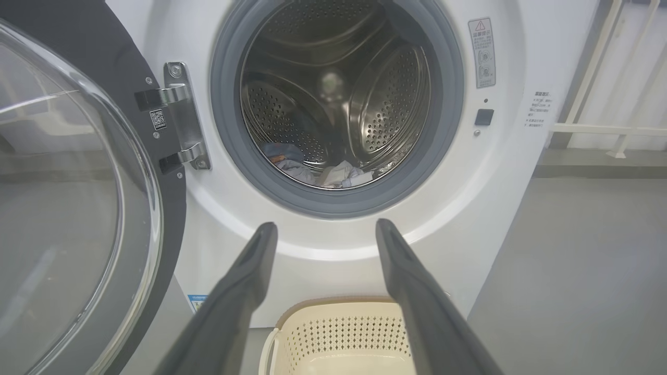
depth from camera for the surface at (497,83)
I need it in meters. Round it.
0.33 meters.

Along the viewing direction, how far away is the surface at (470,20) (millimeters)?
293 millimeters.

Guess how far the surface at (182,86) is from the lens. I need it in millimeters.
309 millimeters.

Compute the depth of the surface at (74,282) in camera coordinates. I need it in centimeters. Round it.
21 centimeters.

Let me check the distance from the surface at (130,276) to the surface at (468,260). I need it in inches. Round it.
20 inches.

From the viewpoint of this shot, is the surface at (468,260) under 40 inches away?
Yes.

